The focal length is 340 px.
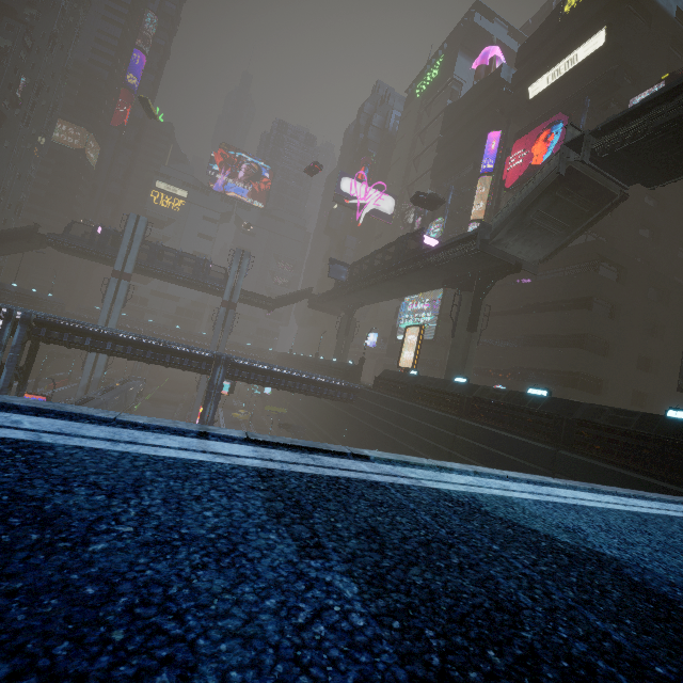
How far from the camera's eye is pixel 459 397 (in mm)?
20844

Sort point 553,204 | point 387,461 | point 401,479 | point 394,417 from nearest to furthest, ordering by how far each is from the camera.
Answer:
1. point 401,479
2. point 387,461
3. point 553,204
4. point 394,417

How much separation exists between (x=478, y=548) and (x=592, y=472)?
45.0ft

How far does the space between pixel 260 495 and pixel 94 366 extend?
52684mm

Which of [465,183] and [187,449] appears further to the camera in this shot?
[465,183]

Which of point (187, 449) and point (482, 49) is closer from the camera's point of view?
point (187, 449)

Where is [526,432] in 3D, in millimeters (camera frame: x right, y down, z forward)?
(8637, 4256, 15930)

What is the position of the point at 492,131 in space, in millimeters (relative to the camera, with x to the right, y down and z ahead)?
(17867, -24812, 40406)

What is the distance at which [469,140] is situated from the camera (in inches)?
1793

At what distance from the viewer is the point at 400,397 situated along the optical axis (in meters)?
26.4

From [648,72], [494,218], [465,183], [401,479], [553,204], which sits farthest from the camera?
[465,183]

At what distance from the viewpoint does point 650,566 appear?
106 inches

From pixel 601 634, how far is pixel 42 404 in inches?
169

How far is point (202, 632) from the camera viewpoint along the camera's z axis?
1123mm

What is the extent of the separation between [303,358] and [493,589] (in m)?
56.0

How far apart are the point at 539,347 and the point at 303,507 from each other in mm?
30762

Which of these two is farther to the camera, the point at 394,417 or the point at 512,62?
the point at 512,62

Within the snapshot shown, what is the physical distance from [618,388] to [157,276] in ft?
182

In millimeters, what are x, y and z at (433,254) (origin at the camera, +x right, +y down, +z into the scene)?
(7535, -7099, 27875)

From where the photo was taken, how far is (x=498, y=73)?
43031 mm

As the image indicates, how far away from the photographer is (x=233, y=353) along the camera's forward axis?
251ft

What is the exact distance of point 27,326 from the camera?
23.6 m

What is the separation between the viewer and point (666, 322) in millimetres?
29047
